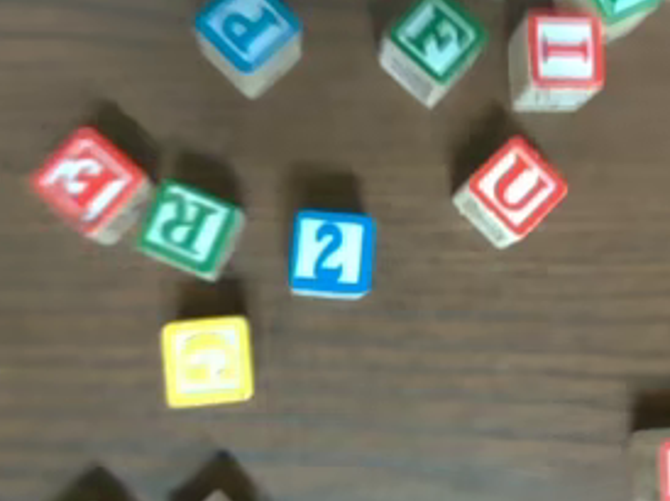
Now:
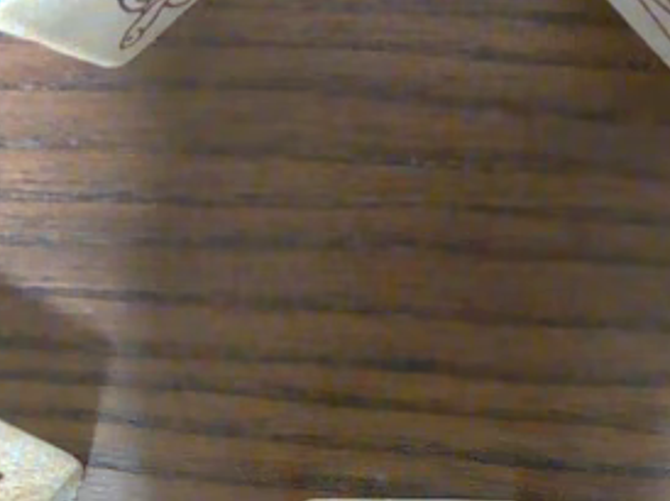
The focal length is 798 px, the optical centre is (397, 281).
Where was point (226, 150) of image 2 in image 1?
[286, 121]
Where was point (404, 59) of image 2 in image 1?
[336, 93]
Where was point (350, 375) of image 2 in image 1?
[327, 184]
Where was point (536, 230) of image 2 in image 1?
[378, 139]
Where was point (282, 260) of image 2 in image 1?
[304, 151]
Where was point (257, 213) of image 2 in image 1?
[296, 138]
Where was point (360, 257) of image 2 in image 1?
[327, 149]
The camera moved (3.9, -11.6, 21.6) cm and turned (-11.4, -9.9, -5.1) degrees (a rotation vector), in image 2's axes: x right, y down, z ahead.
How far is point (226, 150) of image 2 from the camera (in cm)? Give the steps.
In image 1: (286, 121)
Lens distortion: small
Corrected for the turn = (286, 121) rotated by (11.4, 9.9, 5.1) degrees = (445, -55)
Parallax in x = 445 − 226 = 219 px
Pixels from centre = 445 − 397 = 48 px
Depth = (focal length × move right − pixels from centre × move ahead) ÷ parallax = (798 × 3.9 − 48 × 21.6) ÷ 219 = (3112.2 − 1036.8) ÷ 219 = 2075.4 ÷ 219 = 9.5 cm
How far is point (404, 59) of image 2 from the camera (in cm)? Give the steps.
In image 1: (336, 93)
Lens distortion: small
Corrected for the turn = (336, 93) rotated by (11.4, 9.9, 5.1) degrees = (501, -85)
Parallax in y = -85 − 59 = -144 px
Pixels from centre = -85 − 281 = -366 px
Depth = (focal length × move down − pixels from centre × move ahead) ÷ parallax = (798 × (-11.6) − (-366) × 21.6) ÷ (-144) = (-9256.8 − (-7905.6)) ÷ (-144) = -1351.2 ÷ (-144) = 9.4 cm
